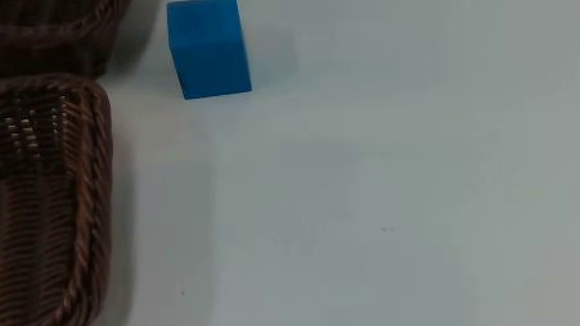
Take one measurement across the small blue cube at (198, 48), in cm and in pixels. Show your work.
True span ≈ 4.9 cm
Edges: (171, 52), (243, 42)
Apparent span = √((243 - 171)² + (52 - 42)²) = 73 px
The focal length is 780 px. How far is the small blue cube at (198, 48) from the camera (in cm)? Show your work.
Distance = focal length · true span / apparent span = 780 · 4.9 / 73 = 52.4 cm
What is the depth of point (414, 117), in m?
0.55
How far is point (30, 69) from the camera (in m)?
0.54
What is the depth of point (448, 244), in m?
0.48
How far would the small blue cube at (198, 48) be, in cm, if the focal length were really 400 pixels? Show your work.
Distance = focal length · true span / apparent span = 400 · 4.9 / 73 = 26.8 cm
